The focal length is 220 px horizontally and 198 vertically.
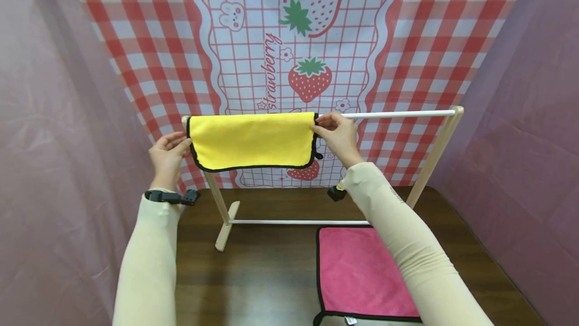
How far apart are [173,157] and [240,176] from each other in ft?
1.508

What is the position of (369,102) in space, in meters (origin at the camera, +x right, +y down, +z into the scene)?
(0.262, -0.205, 0.677)

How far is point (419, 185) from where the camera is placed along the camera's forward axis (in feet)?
1.997

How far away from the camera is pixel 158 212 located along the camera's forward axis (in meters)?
0.365

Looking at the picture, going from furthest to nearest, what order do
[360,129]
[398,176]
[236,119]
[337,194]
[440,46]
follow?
[398,176] > [360,129] > [440,46] > [236,119] > [337,194]

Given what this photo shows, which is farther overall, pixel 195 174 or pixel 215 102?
pixel 195 174

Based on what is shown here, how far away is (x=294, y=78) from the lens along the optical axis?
62.4cm

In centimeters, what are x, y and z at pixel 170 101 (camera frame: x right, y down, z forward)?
(-34.9, -20.8, 67.4)

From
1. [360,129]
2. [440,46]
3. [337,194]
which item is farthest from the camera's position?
[360,129]

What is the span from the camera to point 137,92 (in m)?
0.609

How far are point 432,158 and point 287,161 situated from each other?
36.4 centimetres

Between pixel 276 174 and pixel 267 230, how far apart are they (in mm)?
245

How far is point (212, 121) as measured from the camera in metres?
0.490

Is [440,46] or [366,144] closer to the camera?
[440,46]

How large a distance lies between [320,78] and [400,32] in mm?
224

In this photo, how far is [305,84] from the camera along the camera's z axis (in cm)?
64.0

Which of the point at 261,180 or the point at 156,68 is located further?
the point at 261,180

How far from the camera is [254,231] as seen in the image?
74.6cm

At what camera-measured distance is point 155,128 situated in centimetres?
69.1

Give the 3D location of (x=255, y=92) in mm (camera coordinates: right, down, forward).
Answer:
(-85, -225, 641)

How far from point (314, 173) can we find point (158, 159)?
22.54 inches

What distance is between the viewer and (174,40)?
1.810 ft

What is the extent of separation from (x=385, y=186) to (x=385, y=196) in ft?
0.072
